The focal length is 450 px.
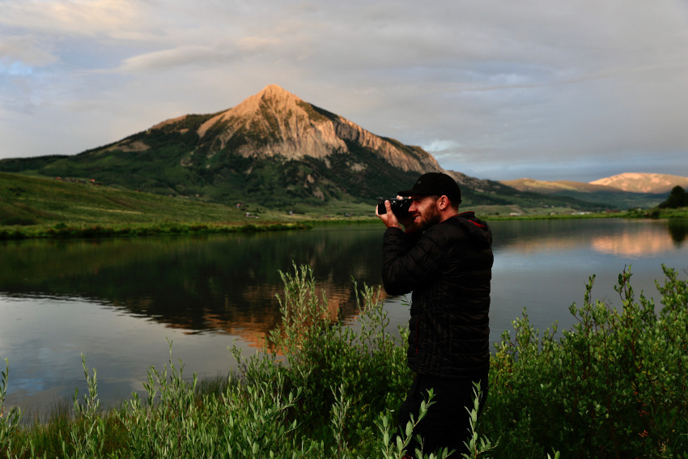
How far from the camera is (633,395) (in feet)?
17.2

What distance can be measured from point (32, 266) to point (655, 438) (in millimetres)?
44363

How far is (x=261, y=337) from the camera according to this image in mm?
15867

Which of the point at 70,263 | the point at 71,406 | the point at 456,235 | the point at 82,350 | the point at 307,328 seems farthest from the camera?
the point at 70,263

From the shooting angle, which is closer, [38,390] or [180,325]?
[38,390]

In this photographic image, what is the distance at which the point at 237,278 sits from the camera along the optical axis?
31.4 m

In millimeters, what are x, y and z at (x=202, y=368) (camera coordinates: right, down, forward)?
(-4036, 3978, 12977)

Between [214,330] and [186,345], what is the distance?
6.73 feet

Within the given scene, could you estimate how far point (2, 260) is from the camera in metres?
42.9

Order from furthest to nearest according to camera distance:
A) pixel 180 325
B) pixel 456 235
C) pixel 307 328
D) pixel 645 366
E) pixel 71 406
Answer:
pixel 180 325 > pixel 71 406 > pixel 307 328 > pixel 645 366 > pixel 456 235

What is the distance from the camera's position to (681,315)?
6109mm

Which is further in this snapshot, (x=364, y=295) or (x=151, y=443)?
(x=364, y=295)

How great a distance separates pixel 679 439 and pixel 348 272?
2914 cm

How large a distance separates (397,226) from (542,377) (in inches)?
135

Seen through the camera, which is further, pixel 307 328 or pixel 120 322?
pixel 120 322

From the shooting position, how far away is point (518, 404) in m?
6.20

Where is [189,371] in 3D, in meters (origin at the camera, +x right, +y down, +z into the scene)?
(-4.31, 3.98, 12.69)

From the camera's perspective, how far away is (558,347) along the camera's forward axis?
743 cm

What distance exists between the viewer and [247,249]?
5391cm

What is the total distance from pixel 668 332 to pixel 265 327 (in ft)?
45.8

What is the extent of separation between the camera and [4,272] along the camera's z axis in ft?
116

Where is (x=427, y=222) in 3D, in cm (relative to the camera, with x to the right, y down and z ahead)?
(81, -7, 439)

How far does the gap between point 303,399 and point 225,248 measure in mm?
50723
